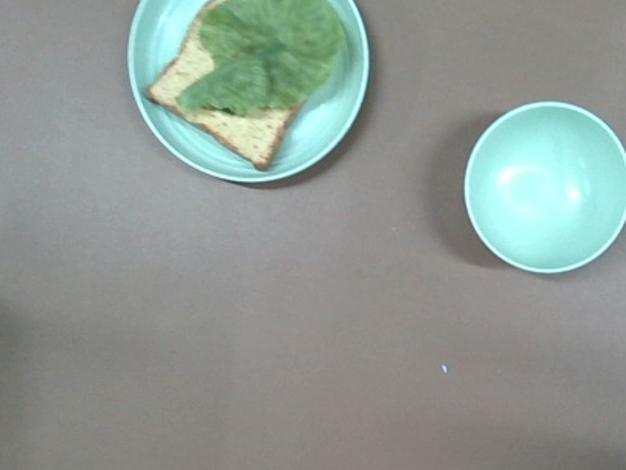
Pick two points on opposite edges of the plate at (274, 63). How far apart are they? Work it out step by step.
True size ≈ 20.1 cm
Edges: (128, 63), (369, 63)
Size in the image = 369 - 128 = 241 px
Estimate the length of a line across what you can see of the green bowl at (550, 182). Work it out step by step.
True size ≈ 13.8 cm
Edges: (548, 102), (548, 272)
Size in the image = 272 - 102 = 170 px
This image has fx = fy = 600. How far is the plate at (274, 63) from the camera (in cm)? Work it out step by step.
Distance from the camera = focal length · true size / size in the image = 600 · 20.1 / 241 = 50.0 cm
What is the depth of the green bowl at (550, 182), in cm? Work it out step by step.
Distance from the camera = focal length · true size / size in the image = 600 · 13.8 / 170 = 48.7 cm
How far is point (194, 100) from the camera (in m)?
0.482
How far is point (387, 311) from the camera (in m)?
0.537
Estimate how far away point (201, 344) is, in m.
0.537
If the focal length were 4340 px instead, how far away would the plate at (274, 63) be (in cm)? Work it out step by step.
Distance from the camera = focal length · true size / size in the image = 4340 · 20.1 / 241 = 362.0 cm
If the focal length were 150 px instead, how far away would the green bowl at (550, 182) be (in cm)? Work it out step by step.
Distance from the camera = focal length · true size / size in the image = 150 · 13.8 / 170 = 12.2 cm
